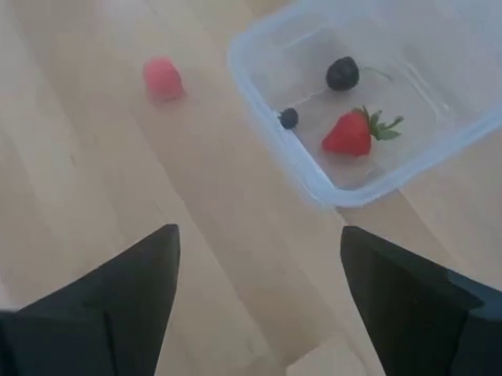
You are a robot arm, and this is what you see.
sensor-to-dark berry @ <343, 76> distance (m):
0.27
